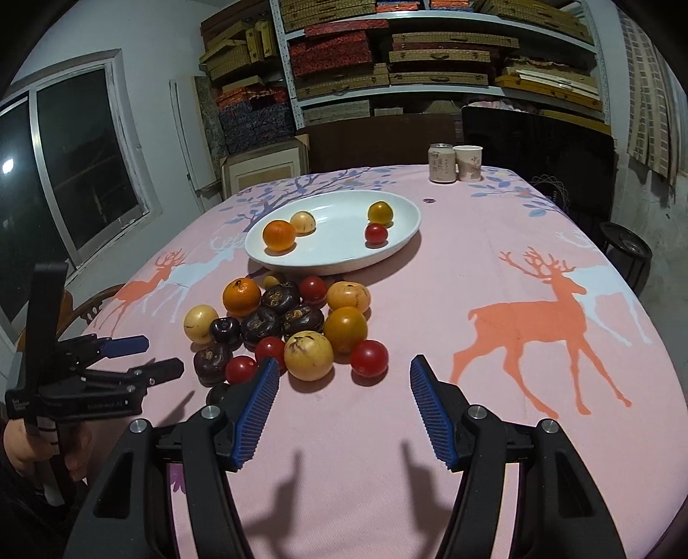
Of the red tomato @ (369,356) and the paper cup, the one farther from the camera is the paper cup.
Of the can and the white oval plate, the one farther from the camera is the can.
From the image, the width of the red tomato @ (369,356) is estimated at 28mm.
